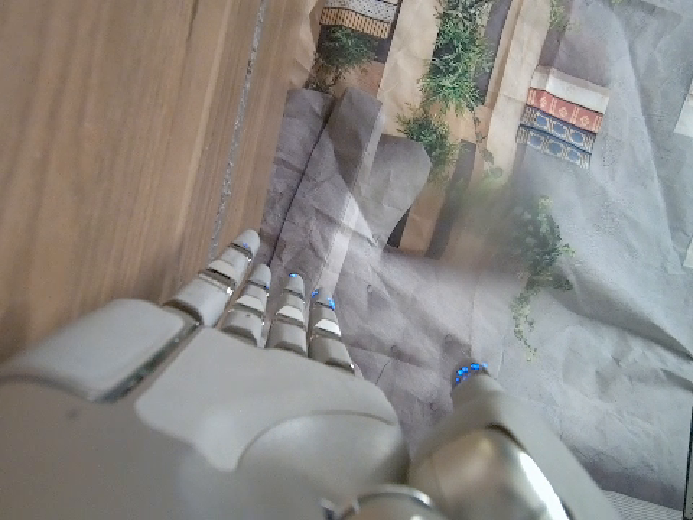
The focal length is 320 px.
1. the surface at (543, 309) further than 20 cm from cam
yes
